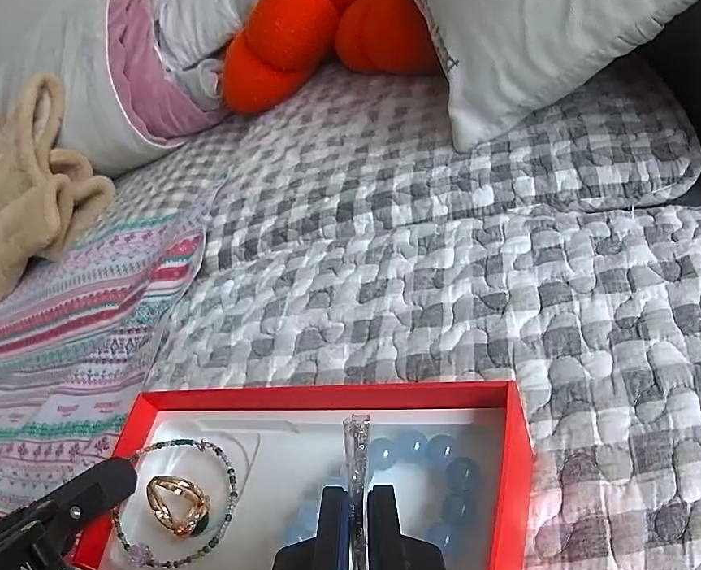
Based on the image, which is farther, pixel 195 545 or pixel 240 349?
pixel 240 349

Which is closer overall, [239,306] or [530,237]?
[530,237]

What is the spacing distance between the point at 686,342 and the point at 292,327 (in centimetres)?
21.7

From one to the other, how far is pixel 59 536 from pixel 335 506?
0.113 meters

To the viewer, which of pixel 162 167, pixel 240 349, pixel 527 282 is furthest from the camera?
pixel 162 167

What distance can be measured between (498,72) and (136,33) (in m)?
0.699

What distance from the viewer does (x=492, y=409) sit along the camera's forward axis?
0.523 ft

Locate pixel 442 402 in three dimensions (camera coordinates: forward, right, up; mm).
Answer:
(166, 32, -40)

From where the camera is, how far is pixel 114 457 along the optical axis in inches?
8.15

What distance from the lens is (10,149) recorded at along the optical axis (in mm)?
729

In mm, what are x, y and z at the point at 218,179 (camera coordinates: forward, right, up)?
(560, -151, 126)

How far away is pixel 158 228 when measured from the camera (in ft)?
2.029

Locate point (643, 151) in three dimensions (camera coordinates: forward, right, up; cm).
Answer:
(30.6, 20.6, 10.4)

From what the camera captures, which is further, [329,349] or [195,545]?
[329,349]

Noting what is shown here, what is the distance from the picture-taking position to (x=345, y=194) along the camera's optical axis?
41.2 centimetres

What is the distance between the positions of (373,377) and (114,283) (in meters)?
0.441

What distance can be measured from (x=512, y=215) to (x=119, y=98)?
2.237 feet

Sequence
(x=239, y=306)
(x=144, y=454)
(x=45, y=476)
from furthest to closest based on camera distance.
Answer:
(x=45, y=476) → (x=239, y=306) → (x=144, y=454)

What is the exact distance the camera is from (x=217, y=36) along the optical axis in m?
0.744

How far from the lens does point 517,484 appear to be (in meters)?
0.143

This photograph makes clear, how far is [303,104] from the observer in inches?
25.74

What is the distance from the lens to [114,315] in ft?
1.727

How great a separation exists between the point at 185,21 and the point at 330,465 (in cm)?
81.9
